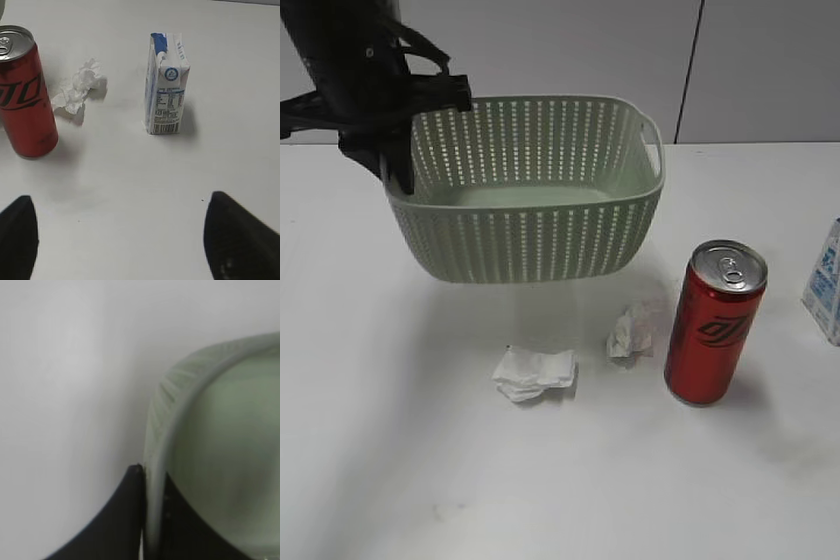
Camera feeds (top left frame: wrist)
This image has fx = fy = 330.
What's the sideways correction so the jaws line up with the milk located at (166,85)? Report lengths in centimetres.
5.0 cm right
